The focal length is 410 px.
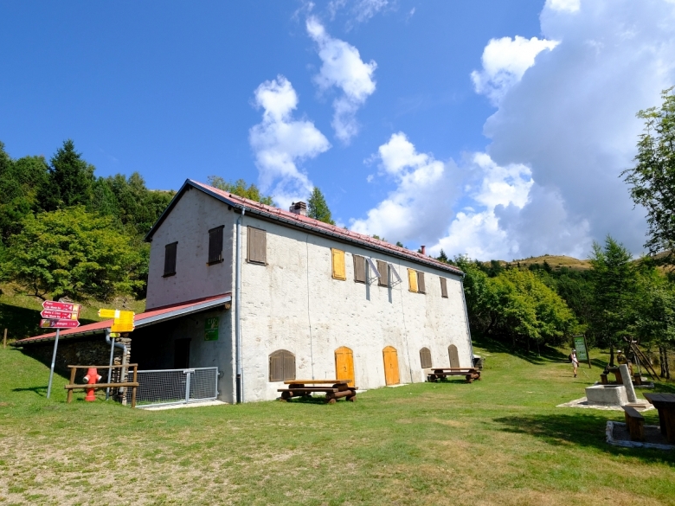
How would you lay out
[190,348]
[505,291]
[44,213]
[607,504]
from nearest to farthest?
[607,504] < [190,348] < [44,213] < [505,291]

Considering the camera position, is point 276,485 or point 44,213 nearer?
point 276,485

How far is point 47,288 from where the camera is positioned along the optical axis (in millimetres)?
23335

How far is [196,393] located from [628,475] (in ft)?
39.5

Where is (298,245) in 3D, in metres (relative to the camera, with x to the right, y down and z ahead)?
(-1.73, -0.33, 17.50)

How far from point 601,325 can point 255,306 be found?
151 feet

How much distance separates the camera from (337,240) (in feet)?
63.6

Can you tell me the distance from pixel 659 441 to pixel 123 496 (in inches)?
327

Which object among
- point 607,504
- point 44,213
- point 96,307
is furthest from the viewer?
point 96,307

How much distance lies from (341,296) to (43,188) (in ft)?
122

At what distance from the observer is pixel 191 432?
7.97 meters

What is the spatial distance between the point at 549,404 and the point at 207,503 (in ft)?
37.0

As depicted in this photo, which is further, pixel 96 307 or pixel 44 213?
pixel 96 307

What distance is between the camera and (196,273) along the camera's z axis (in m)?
16.7

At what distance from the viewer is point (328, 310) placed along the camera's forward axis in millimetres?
17986

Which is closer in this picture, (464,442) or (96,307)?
(464,442)

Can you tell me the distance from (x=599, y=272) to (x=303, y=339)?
40231mm

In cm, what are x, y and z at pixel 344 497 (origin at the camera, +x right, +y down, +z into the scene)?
(7, 274, 457)

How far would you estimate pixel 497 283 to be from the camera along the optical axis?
1743 inches

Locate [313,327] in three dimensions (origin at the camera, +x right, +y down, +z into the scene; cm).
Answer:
(-104, 313, 1712)

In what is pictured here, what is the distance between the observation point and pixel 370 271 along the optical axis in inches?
819

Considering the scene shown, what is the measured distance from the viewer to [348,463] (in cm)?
588

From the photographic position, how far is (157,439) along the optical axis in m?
7.28
